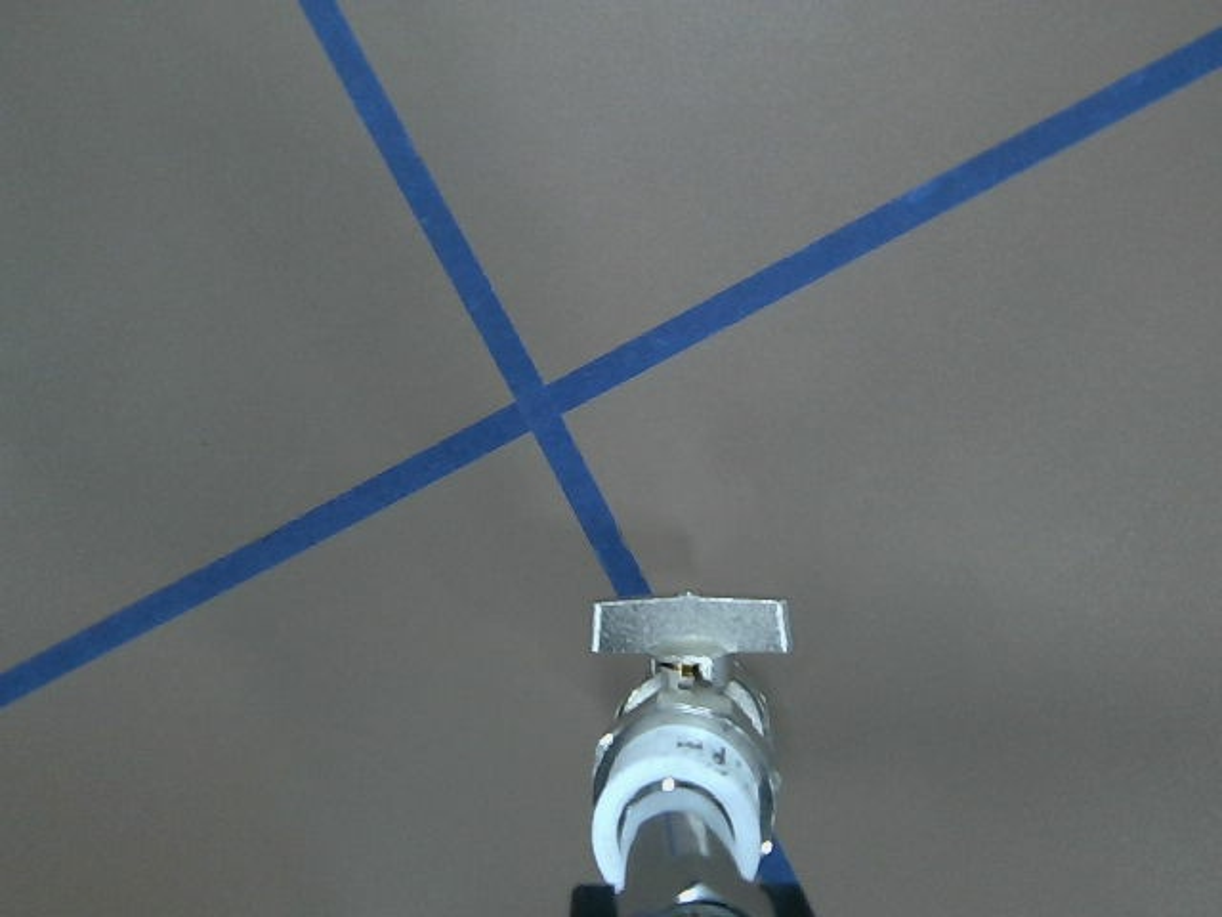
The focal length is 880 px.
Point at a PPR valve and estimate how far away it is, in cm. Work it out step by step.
Location: (684, 755)
Edge pixels: (600, 742), (770, 742)
Span in pixels = 770 − 600 = 170 px
True span ≈ 4.0 cm
Depth = focal length × true span ÷ span in pixels = 880 × 4.0 ÷ 170 = 20.7 cm
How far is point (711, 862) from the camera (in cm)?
14.5
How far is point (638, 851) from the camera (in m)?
0.156
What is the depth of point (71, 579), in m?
0.282
